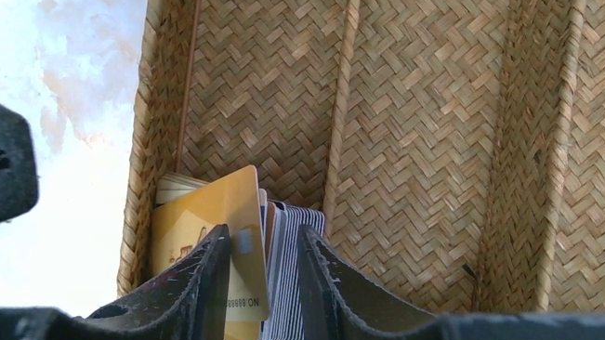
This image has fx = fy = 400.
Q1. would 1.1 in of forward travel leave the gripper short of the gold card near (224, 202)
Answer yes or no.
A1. no

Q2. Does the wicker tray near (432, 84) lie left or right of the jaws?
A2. right

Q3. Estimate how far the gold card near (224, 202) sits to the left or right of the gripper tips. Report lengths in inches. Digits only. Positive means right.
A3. -0.6

